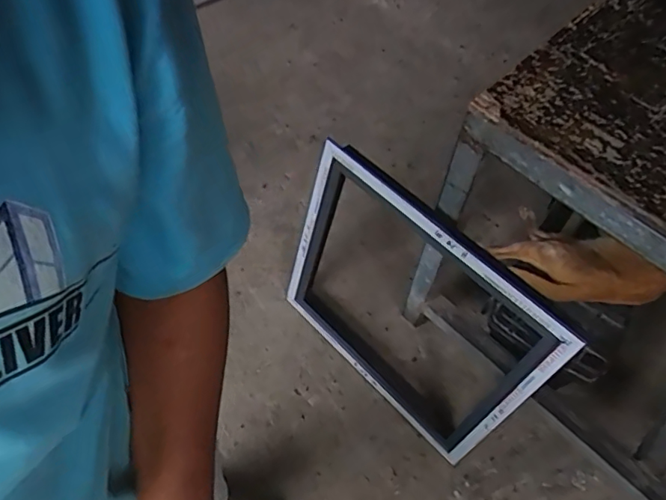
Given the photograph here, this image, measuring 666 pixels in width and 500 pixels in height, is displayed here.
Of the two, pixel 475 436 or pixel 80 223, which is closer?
pixel 80 223

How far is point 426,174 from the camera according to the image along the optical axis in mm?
1624

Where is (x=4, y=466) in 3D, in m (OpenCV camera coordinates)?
(-0.136, 0.090, 0.210)

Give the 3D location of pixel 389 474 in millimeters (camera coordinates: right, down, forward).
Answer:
(132, 523, 1184)

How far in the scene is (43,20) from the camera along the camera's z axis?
17.0 centimetres

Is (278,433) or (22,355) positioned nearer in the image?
(22,355)

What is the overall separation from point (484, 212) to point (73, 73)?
5.148 ft

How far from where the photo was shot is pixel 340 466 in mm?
1180

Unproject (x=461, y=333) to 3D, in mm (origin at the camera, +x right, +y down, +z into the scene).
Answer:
(311, 202, 1229)

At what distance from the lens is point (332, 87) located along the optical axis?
1.928 meters

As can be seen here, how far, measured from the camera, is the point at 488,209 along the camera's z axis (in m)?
1.617

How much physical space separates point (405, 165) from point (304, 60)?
2.251 ft

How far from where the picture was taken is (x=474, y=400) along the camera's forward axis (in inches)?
52.30

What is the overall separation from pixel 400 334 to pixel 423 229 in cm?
49.4

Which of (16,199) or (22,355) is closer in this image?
(16,199)

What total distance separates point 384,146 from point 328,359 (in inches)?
31.00

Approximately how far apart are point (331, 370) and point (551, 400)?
52.1 centimetres

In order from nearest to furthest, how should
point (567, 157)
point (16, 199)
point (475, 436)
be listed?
point (16, 199), point (567, 157), point (475, 436)

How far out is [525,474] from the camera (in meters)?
1.206

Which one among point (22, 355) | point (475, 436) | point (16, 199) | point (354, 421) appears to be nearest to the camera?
point (16, 199)

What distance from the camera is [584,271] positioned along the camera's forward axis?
1139 mm

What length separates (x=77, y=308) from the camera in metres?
0.211

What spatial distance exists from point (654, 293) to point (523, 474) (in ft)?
1.695
